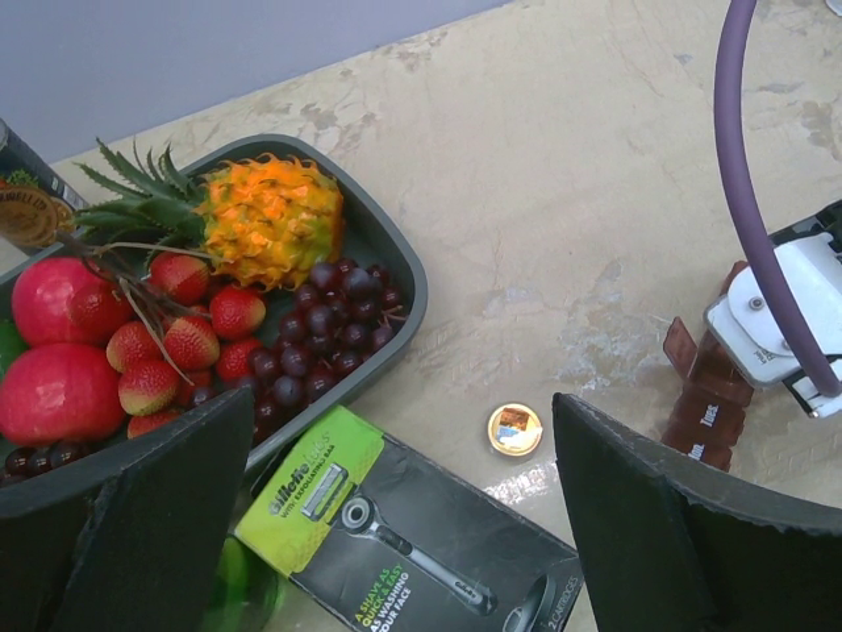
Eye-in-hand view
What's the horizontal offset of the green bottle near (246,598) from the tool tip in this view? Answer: left: 9.2 cm
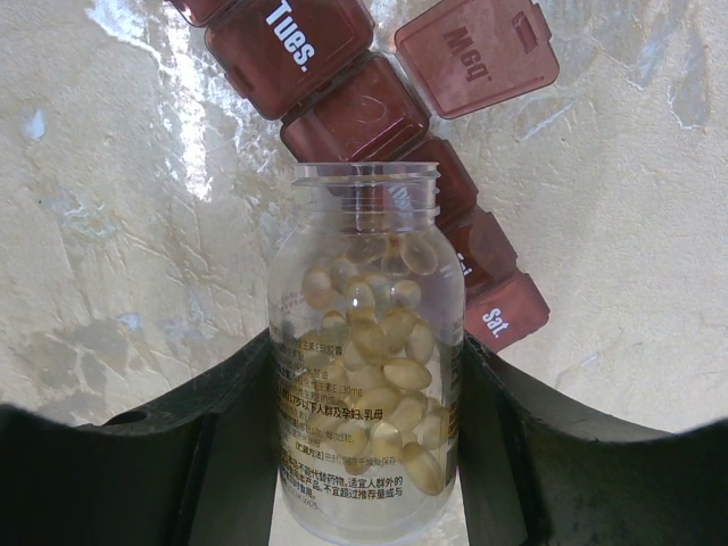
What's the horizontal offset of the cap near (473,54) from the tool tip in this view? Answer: right: 2.6 cm
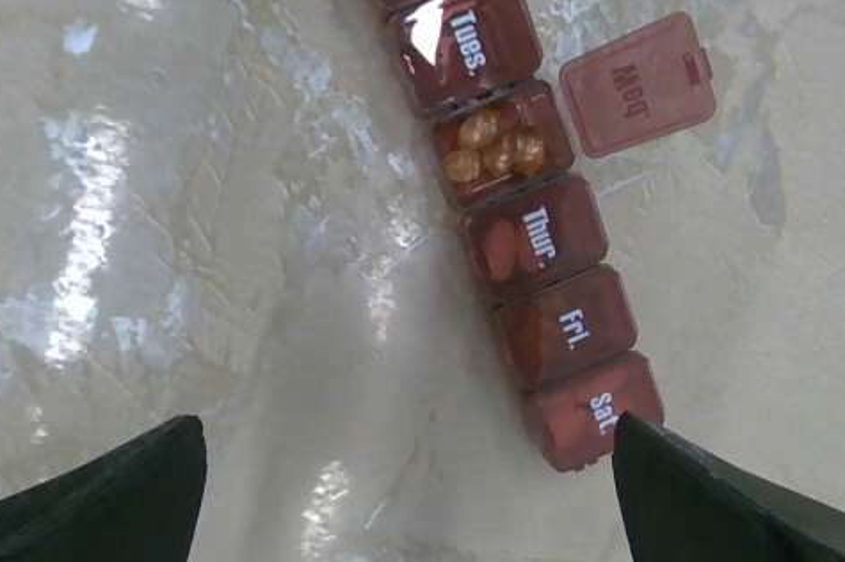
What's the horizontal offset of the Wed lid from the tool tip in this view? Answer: right: 6.1 cm
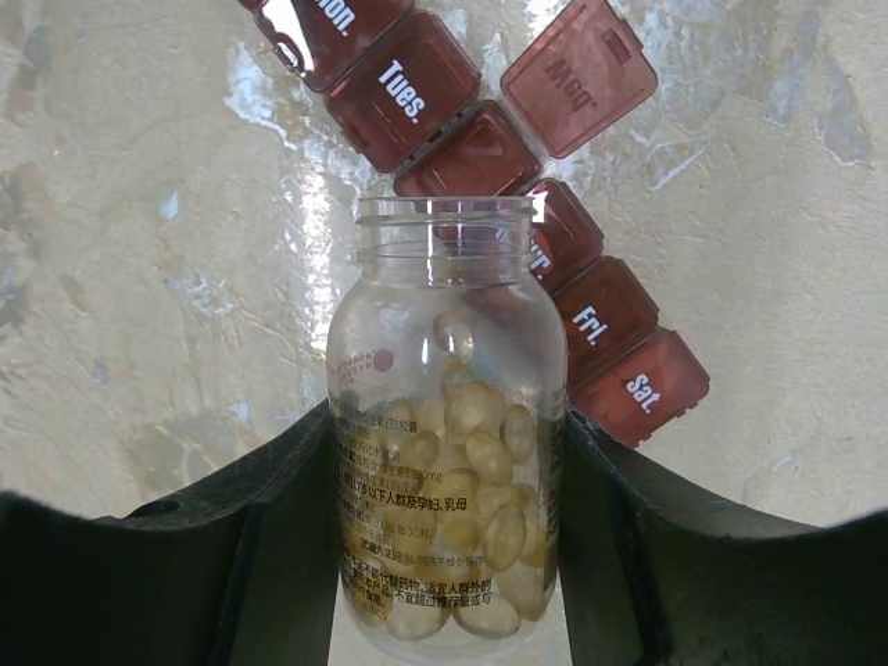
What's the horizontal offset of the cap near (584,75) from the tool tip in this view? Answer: right: 3.3 cm
